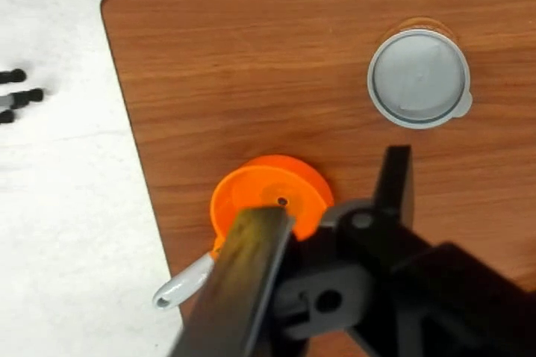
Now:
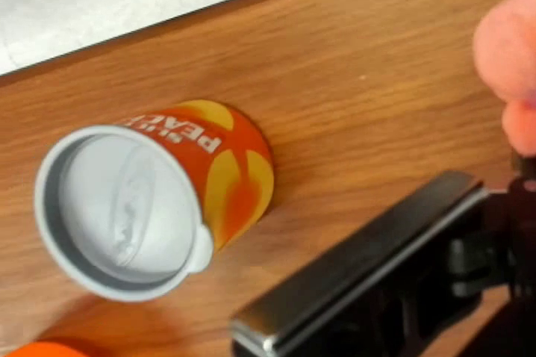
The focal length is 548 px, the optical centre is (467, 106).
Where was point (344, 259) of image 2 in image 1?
on the gripper
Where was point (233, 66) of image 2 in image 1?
[453, 2]
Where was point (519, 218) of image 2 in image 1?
on the gripper
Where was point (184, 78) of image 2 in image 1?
[420, 3]
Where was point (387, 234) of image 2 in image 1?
on the gripper
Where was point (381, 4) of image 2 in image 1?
out of view
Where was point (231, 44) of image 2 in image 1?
out of view
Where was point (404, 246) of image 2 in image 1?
on the gripper
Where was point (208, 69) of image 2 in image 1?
[437, 1]
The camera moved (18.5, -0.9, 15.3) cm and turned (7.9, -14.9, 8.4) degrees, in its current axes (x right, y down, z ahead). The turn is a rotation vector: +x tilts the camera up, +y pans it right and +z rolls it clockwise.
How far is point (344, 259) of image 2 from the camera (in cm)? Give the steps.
In image 1: it moves with the camera, so can't triangulate
Estimated depth ~ 10.2 cm
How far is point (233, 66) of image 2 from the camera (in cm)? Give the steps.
In image 1: (453, 2)
Lens distortion: small
With the camera's turn undone = (453, 2) rotated by (-7.9, 14.9, -8.4) degrees = (587, 70)
Disparity in x = 587 - 233 = 354 px
Pixels from centre = 587 - 467 = 120 px
Depth = (focal length * move right - pixels from centre * move ahead) / disparity = (548 * 18.5 - 120 * 15.3) / 354 = (10138 - 1836) / 354 = 8302 / 354 = 23.5 cm
